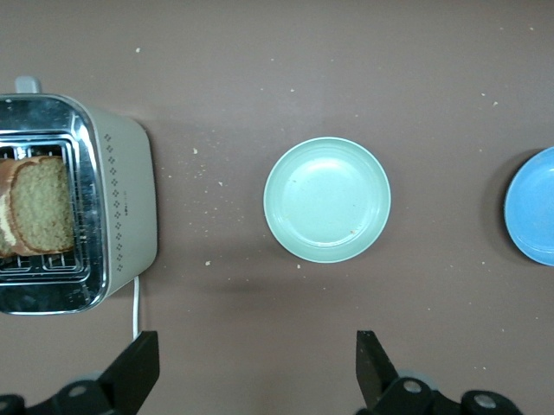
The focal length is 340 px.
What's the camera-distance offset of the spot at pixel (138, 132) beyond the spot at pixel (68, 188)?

126 mm

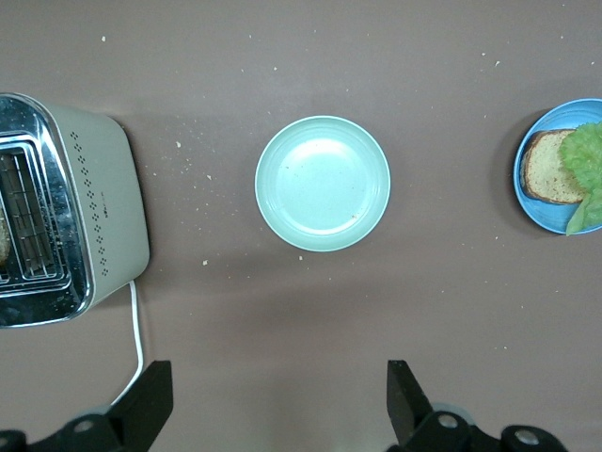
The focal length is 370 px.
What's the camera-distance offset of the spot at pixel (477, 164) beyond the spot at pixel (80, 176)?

159 mm

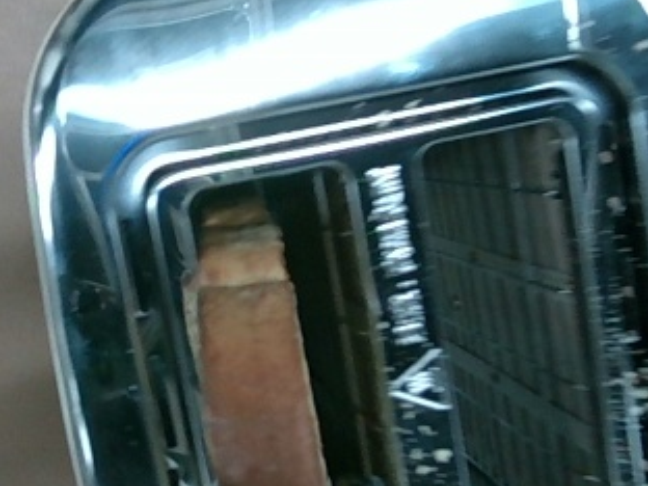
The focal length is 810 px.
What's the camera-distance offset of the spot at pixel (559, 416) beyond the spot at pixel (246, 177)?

37 mm

